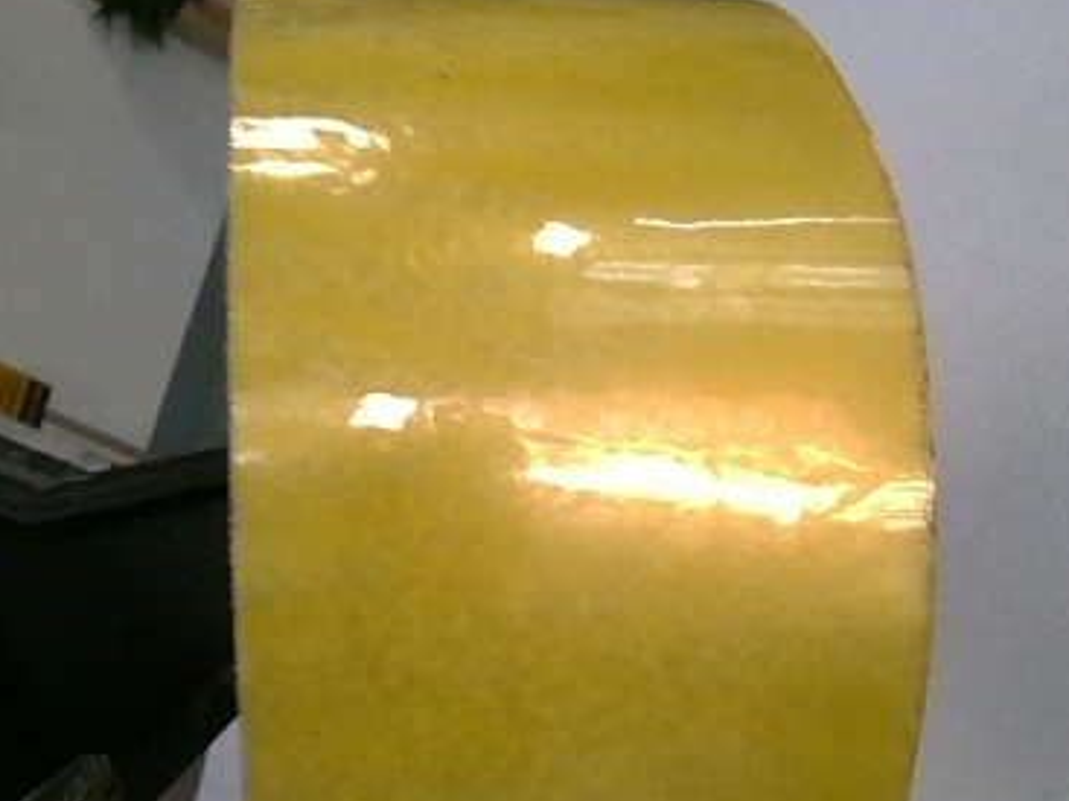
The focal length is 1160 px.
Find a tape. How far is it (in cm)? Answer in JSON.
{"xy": [581, 388], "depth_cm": 7.8}
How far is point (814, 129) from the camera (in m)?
0.089
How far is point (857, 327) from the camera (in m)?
0.081
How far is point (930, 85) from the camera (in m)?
0.511
